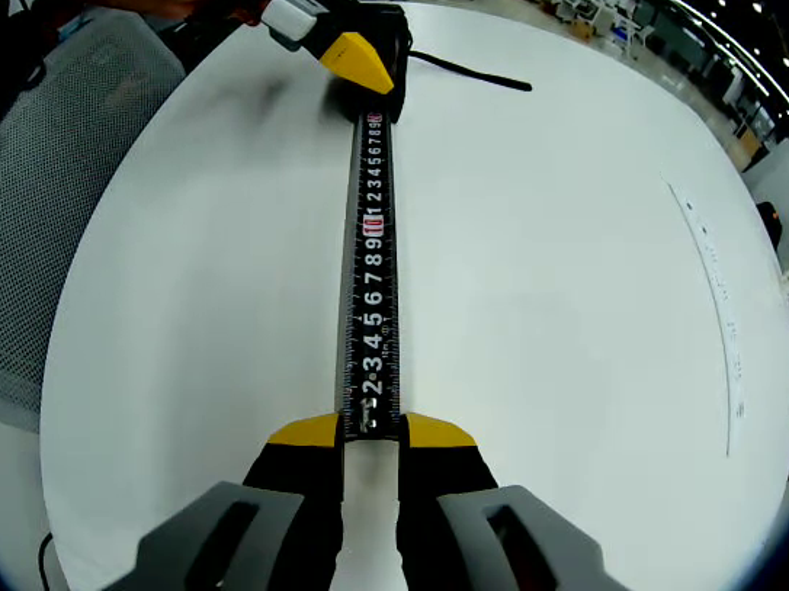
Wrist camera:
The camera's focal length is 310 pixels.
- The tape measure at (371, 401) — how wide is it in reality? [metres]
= 0.022
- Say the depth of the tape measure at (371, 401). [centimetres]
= 11.2
